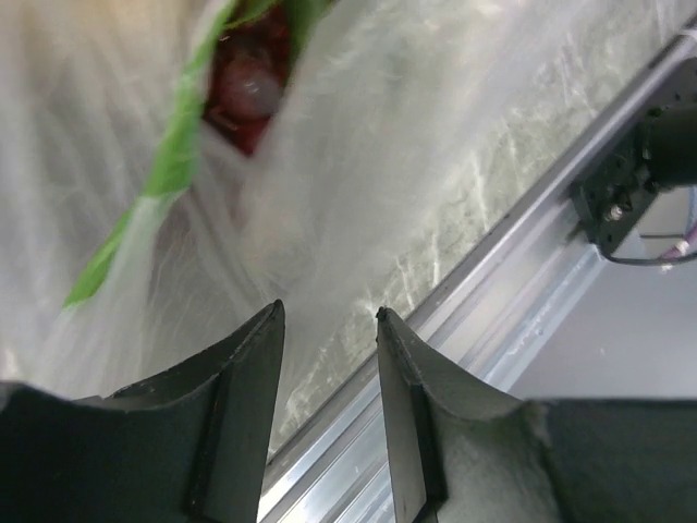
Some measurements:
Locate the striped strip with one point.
Striped strip not visible.

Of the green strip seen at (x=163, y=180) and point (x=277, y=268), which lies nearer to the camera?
The green strip seen at (x=163, y=180).

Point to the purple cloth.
Not in view.

